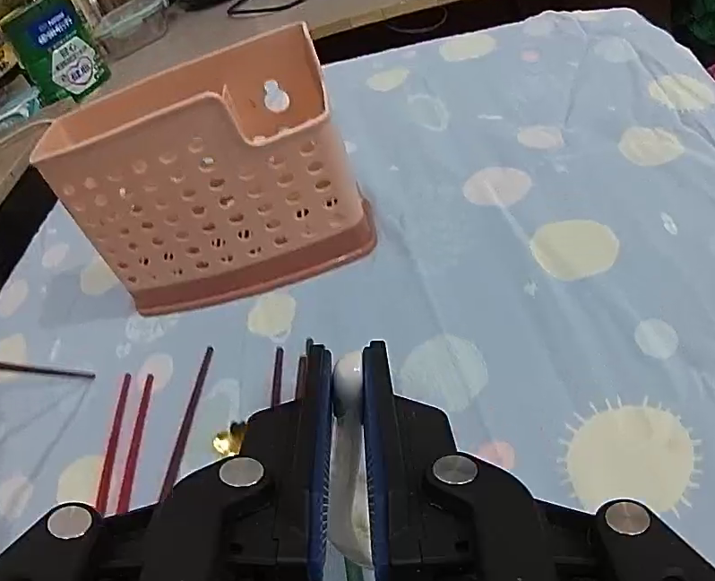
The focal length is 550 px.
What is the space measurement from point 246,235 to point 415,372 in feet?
0.450

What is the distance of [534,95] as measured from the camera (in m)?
0.440

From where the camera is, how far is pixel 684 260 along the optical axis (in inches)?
11.14

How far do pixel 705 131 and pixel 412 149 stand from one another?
235 mm

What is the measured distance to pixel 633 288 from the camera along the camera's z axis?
283mm

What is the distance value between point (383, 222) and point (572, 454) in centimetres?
20.9

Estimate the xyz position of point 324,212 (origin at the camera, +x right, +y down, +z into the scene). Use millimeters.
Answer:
(-20, -48, 343)

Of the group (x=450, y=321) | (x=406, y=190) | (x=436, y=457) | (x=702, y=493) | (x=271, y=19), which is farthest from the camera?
(x=271, y=19)

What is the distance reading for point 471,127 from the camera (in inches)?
17.03

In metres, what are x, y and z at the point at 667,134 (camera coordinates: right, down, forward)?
(0.232, -0.110, 0.357)

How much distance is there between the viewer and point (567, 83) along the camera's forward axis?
438mm

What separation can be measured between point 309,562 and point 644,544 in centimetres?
4.2

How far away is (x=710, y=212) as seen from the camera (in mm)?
297

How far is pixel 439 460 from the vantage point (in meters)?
0.079

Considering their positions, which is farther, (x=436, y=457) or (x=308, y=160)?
(x=308, y=160)

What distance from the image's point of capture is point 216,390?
328mm

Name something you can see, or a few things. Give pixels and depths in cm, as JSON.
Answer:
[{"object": "white spoon", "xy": [349, 456], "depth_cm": 12.6}]

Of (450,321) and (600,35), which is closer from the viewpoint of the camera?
(450,321)
